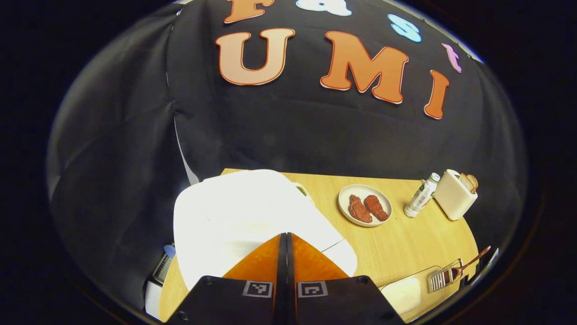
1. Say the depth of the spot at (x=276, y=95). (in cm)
52.5
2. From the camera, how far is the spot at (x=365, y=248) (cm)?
31.3
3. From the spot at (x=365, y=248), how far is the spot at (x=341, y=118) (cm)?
48.7
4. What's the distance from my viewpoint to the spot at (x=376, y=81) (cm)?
44.6
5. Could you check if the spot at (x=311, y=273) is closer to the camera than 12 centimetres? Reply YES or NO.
YES
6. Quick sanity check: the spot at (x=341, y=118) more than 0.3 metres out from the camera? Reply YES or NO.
YES
